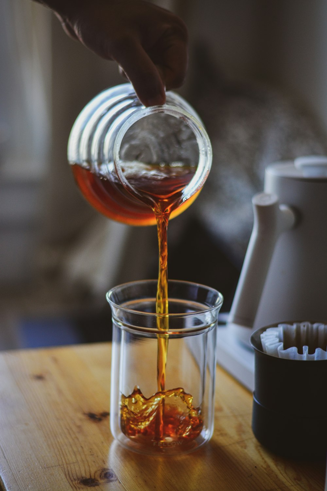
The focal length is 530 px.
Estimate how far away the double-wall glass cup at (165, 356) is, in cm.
58.0
